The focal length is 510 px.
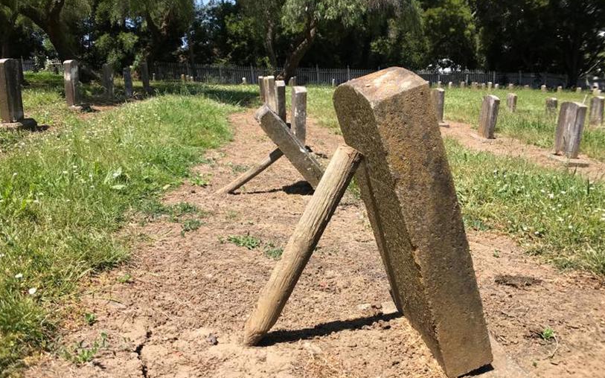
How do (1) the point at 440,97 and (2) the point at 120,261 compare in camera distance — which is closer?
(2) the point at 120,261

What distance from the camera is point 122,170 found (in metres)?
5.75

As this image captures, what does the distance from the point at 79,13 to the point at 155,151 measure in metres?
26.0

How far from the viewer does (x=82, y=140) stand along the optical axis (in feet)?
23.7

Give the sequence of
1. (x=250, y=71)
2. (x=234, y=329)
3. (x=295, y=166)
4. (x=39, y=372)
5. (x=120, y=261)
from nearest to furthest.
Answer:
(x=39, y=372), (x=234, y=329), (x=120, y=261), (x=295, y=166), (x=250, y=71)

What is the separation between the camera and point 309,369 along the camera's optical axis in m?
2.74

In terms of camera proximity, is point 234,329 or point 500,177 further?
point 500,177

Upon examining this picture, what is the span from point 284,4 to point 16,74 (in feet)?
69.6

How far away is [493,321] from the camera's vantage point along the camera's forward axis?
333 cm

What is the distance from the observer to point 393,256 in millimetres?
2899

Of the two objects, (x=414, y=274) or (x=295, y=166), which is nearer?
(x=414, y=274)

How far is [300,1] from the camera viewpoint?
87.7 ft

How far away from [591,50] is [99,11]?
3553 centimetres

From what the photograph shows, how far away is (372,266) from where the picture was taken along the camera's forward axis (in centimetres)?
411

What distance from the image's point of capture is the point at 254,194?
6.30m

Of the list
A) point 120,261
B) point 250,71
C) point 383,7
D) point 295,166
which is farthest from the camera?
point 250,71

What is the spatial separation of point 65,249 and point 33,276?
0.39 metres

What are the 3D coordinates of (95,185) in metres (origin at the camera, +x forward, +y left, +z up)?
(4.92, 1.97, 0.03)

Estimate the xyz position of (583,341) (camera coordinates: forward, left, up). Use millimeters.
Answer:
(3098, -1708, -931)

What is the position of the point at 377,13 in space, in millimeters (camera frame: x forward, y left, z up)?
(30821, -4494, 10468)

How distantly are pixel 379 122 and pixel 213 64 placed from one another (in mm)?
38546

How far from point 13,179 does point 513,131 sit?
11895 mm

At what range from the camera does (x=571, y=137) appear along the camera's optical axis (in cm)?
971
